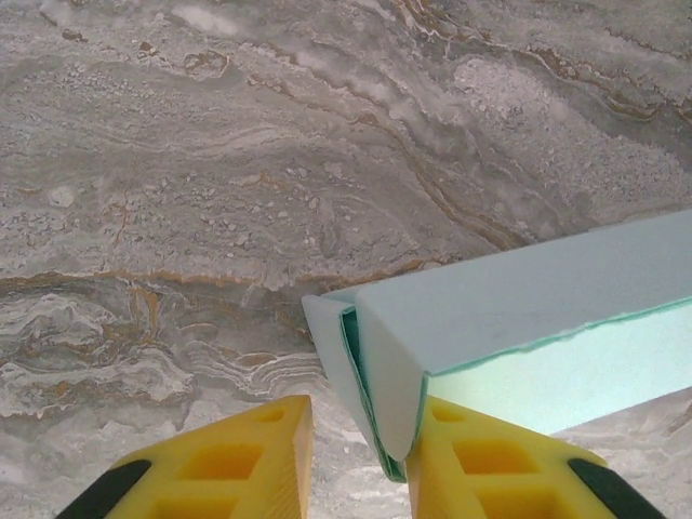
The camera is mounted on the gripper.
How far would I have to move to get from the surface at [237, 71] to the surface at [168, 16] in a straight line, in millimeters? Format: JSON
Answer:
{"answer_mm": 46}
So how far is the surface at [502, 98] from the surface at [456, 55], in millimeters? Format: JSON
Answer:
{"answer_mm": 36}
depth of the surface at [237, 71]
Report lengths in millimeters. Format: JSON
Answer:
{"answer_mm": 216}
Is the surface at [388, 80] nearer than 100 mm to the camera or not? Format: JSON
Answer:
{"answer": false}
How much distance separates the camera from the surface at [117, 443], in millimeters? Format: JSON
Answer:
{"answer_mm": 175}
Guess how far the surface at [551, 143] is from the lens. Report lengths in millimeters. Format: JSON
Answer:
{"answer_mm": 237}
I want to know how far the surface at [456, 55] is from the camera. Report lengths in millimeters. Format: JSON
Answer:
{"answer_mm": 239}
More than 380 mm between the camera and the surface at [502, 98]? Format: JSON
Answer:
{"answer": false}
